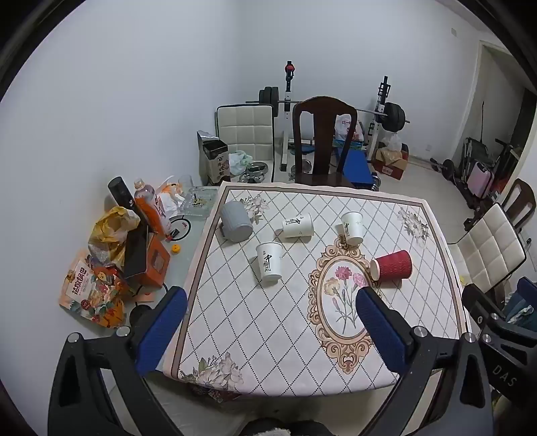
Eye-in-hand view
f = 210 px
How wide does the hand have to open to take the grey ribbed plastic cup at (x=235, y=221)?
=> 9 cm
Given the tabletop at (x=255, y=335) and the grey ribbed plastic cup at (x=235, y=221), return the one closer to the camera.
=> the tabletop
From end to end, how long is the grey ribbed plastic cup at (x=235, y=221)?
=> 13 cm
